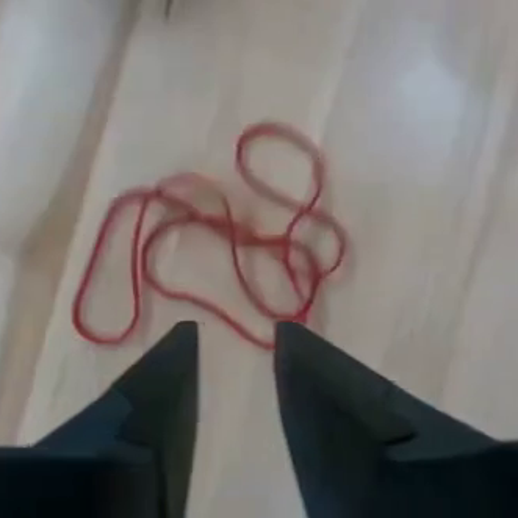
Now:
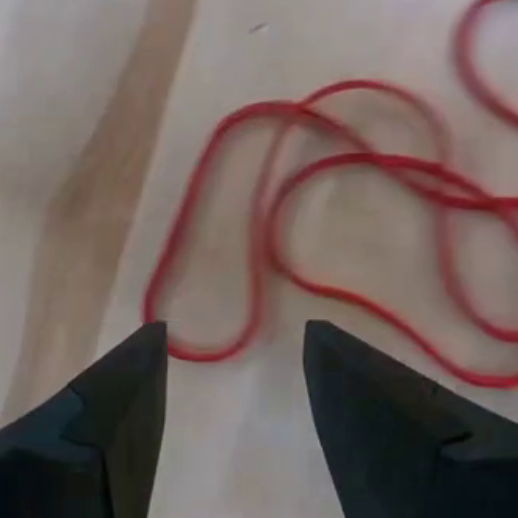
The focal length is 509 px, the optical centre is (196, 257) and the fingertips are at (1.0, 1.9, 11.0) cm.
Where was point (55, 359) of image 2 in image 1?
[21, 349]
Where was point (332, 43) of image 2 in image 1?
[172, 155]
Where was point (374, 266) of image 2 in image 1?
[203, 280]
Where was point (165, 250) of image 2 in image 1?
[84, 277]
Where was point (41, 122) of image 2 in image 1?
[15, 204]
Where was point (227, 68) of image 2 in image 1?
[117, 169]
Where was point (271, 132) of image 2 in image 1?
[141, 204]
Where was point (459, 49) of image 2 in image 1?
[237, 159]
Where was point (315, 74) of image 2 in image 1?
[163, 172]
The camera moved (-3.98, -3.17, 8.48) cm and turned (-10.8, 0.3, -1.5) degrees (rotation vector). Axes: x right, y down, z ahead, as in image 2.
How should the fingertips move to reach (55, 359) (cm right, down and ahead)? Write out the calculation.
Same point in image 1: (21, 349)
Lens distortion: small
Corrected for the turn = (21, 349) rotated by (10.8, -0.3, 1.5) degrees = (20, 248)
Disparity in y = 248 - 359 = -111 px
Pixels from centre = 248 - 257 = -9 px
Depth = (focal length × move down - pixels from centre × move ahead) / disparity = (509 × (-3.17) - (-9) × 8.48) / (-111) = (-1613.53 - (-76.32)) / (-111) = -1537.21 / (-111) = 13.8 cm
Right of the camera = (x - centre x) × depth / focal length = (55 - 196) × 13.8 / 509 = -3.8 cm
Down from the camera = (y - centre y) × depth / focal length = (359 - 257) × 13.8 / 509 = 2.8 cm
Offset = (right, down, depth) - fingertips = (-3.8, 2.8, 13.8) - (1.0, 1.9, 11.0) = (-4.8, 0.9, 2.8) cm
Between the fingers? no
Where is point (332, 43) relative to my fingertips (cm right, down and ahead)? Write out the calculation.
Same point in image 1: (172, 155)
Lens distortion: small
Corrected for the turn = (172, 155) rotated by (10.8, -0.3, 1.5) degrees = (172, 49)
Disparity in x = 172 - 332 = -160 px
Pixels from centre = 172 - 196 = -24 px
Depth = (focal length × move right - pixels from centre × move ahead) / disparity = (509 × (-3.98) - (-24) × 8.48) / (-160) = (-2025.82 - (-203.52)) / (-160) = -1822.3 / (-160) = 11.4 cm
Right of the camera = (x - centre x) × depth / focal length = (332 - 196) × 11.4 / 509 = 3.0 cm
Down from the camera = (y - centre y) × depth / focal length = (43 - 257) × 11.4 / 509 = -4.8 cm
Offset = (right, down, depth) - fingertips = (3.0, -4.8, 11.4) - (1.0, 1.9, 11.0) = (2.0, -6.7, 0.4) cm
Between the fingers? no
